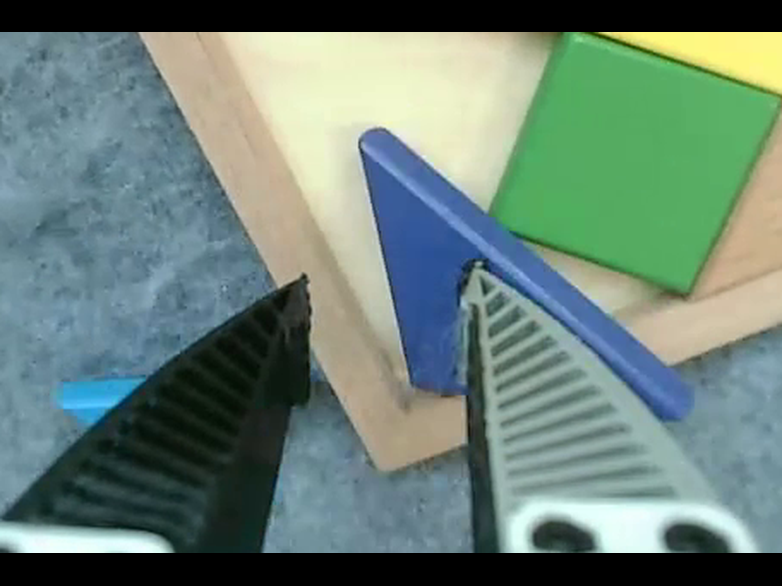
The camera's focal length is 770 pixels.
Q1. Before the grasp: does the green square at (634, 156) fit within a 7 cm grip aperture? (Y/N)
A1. Y

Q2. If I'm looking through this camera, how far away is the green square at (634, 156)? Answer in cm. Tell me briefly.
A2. That's 12.4 cm.

